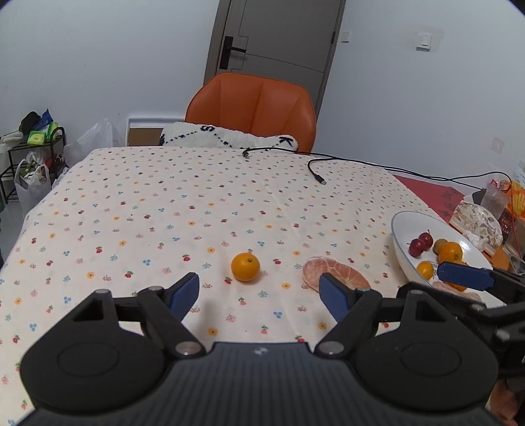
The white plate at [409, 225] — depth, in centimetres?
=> 31.0 cm.
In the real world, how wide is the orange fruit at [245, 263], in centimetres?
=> 2.4 cm.
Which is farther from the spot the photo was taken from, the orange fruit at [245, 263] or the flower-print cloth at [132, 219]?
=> The flower-print cloth.
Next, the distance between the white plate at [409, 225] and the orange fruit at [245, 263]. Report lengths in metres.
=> 0.256 m.
